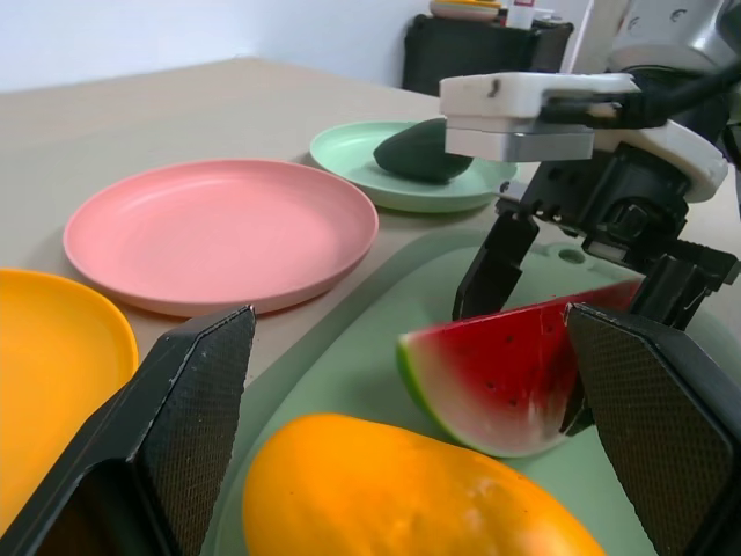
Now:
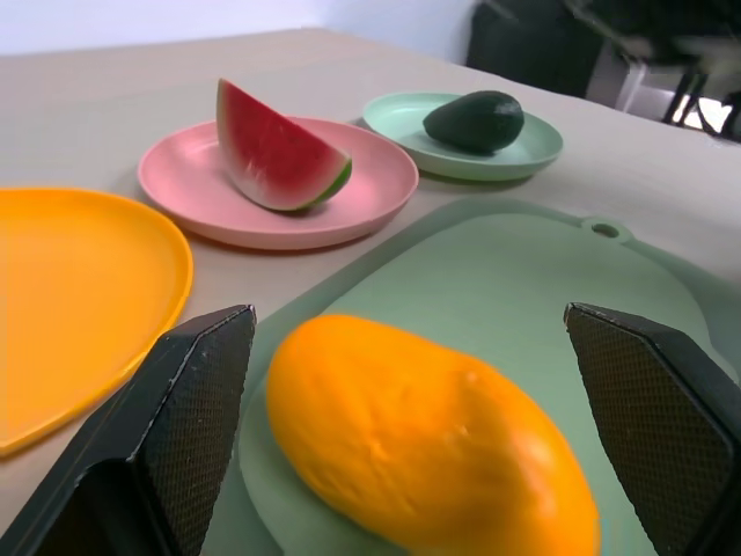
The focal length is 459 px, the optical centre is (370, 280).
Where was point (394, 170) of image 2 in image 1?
[350, 211]
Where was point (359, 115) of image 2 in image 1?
[305, 150]
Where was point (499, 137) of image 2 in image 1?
[453, 165]
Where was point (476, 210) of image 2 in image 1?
[441, 246]
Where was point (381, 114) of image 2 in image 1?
[328, 148]
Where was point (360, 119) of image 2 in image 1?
[307, 155]
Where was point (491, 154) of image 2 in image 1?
[447, 183]
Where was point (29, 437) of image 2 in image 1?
out of view
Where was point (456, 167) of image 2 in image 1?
[415, 201]
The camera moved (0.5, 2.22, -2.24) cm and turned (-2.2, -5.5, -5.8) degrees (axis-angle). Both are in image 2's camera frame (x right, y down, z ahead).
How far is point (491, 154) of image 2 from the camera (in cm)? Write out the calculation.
Match in image 1: (447, 183)
Lens distortion: small
Corrected for the turn = (447, 183) rotated by (2.2, 5.5, 5.8) degrees = (505, 173)
Parallax in y = 173 − 154 = 19 px
Pixels from centre = 173 − 280 = -107 px
Depth = (focal length × move down − pixels from centre × move ahead) ÷ parallax = (459 × 2.22 − (-107) × (-2.24)) ÷ 19 = (1018.98 − 239.68) ÷ 19 = 779.3 ÷ 19 = 41.0 cm
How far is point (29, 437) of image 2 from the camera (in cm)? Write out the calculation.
Match in image 1: out of view, so can't triangulate
Estimated depth ≈ 15.9 cm
